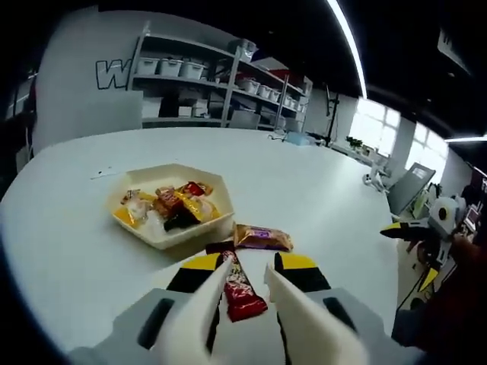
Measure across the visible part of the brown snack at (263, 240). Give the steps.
True span ≈ 3.0 cm
Edges: (262, 249), (265, 227)
Apparent span = √((265 - 262)² + (249 - 227)²) = 22 px
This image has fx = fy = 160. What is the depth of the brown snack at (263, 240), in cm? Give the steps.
Distance = focal length · true span / apparent span = 160 · 3.0 / 22 = 21.8 cm
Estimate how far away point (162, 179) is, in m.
0.292
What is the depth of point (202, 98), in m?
2.436
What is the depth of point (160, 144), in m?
0.539
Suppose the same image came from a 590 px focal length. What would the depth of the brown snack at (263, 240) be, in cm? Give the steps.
Distance = focal length · true span / apparent span = 590 · 3.0 / 22 = 80.5 cm
